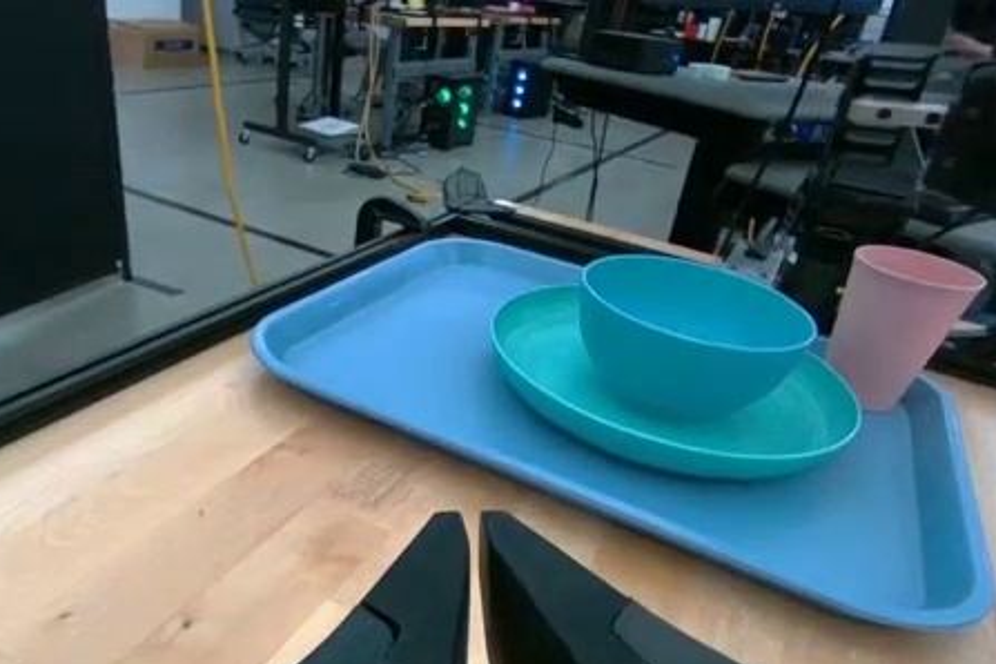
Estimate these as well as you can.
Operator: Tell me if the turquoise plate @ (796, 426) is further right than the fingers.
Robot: Yes
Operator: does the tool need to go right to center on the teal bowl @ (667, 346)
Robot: Yes
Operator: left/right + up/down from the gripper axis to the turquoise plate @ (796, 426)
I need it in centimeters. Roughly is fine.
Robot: The sideways and vertical offset from the gripper's axis to the turquoise plate @ (796, 426) is 25 cm right and 12 cm down.
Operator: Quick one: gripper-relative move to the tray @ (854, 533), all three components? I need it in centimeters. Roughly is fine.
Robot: Travel 25 cm right, 15 cm down and 26 cm forward.
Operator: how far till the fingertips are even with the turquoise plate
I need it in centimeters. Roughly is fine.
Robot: 35 cm.
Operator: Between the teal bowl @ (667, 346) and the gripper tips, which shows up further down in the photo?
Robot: The gripper tips are further down in the photo.
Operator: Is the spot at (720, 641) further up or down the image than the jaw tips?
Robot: The spot at (720, 641) is further down in the image.
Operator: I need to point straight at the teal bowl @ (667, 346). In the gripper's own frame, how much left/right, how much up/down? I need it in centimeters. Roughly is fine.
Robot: To center the teal bowl @ (667, 346) on the tool axis, the gripper moves 14 cm right and 5 cm down.
